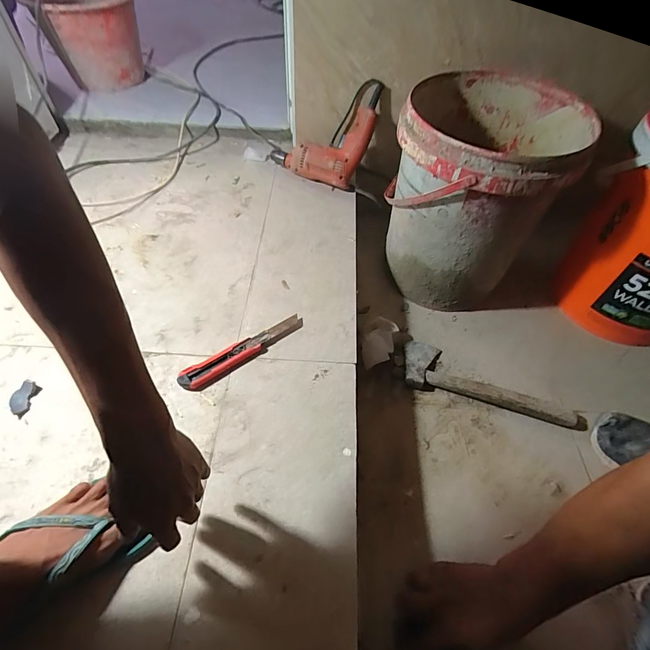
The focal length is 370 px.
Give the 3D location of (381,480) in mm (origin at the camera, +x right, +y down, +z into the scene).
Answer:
(92, 253, 598)

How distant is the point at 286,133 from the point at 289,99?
0.088 meters

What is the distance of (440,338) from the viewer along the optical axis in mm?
799

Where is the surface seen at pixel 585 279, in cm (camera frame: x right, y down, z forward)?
(55.1, -9.6, 77.3)

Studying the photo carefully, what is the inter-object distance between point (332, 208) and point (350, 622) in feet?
2.422

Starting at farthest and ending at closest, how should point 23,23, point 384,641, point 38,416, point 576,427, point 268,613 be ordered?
1. point 23,23
2. point 576,427
3. point 38,416
4. point 384,641
5. point 268,613

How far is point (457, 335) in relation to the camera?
0.801 meters

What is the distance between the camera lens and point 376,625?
483 millimetres

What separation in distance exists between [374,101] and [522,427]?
0.777 m

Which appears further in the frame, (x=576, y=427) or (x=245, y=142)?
(x=245, y=142)

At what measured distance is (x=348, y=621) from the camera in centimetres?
39.2

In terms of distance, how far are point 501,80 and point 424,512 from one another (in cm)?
80.8

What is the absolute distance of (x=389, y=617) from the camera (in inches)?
19.08

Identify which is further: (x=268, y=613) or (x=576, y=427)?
(x=576, y=427)

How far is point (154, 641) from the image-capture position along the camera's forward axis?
38.7 centimetres

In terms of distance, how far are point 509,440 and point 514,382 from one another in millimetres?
128

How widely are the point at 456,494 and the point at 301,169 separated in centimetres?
76.5

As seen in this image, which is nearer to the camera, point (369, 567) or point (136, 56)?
point (369, 567)

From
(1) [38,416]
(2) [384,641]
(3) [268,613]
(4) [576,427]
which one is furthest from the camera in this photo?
(4) [576,427]

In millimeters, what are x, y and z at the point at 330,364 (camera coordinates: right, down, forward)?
(8, 63, 588)

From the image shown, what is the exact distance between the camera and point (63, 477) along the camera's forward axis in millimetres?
479

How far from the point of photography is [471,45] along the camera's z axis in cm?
76.4

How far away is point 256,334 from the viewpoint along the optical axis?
602mm
